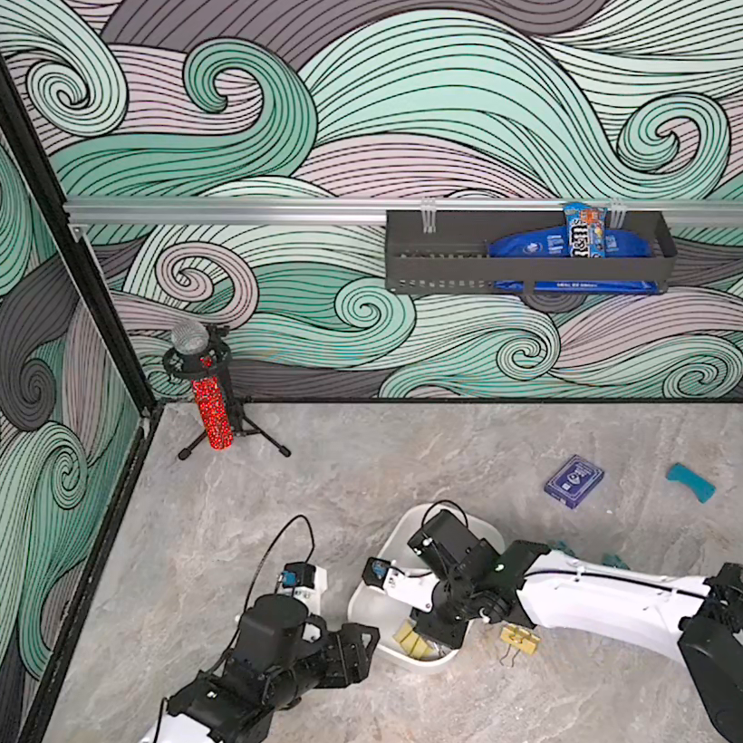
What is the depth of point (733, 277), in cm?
108.7
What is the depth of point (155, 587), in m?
0.991
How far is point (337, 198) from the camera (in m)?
0.973
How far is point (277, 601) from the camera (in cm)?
69.0
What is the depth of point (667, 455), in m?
1.162
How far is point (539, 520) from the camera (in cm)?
106.8
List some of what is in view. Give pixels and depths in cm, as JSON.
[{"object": "black microphone tripod stand", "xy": [212, 363], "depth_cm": 95.5}, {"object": "blue package in basket", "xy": [587, 234], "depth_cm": 91.8}, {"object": "red glitter microphone", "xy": [216, 421], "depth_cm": 104.7}, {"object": "blue playing card box", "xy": [571, 483], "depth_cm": 109.0}]
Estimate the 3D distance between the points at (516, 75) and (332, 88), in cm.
24.0
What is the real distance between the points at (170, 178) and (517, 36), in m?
0.520
